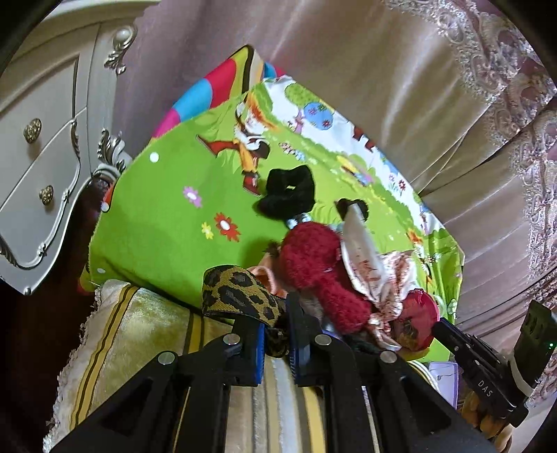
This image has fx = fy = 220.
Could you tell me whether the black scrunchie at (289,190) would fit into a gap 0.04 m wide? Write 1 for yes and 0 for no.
0
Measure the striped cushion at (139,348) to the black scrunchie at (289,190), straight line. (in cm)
23.0 cm
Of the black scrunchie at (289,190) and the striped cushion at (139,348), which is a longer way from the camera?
the black scrunchie
